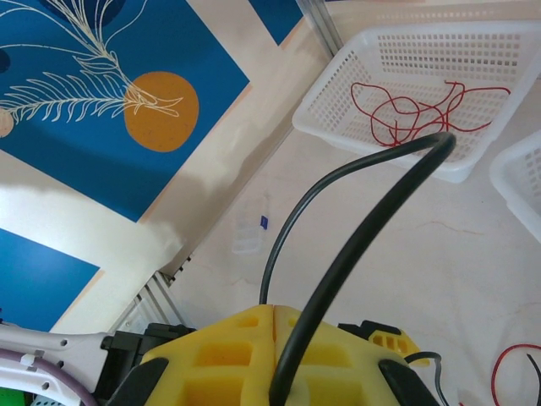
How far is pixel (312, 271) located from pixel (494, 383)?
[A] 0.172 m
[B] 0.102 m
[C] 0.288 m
C
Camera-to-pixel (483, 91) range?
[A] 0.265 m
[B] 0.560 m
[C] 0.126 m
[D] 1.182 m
B
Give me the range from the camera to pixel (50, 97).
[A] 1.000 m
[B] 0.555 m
B
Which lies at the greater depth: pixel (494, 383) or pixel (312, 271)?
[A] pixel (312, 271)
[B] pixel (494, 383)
A
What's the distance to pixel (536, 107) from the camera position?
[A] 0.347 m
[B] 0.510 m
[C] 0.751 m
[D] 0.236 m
B
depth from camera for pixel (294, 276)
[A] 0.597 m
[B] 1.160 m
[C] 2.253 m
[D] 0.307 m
A
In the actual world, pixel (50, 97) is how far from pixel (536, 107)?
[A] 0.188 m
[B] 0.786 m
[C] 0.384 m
B
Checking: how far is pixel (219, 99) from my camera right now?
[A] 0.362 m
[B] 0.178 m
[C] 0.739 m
C
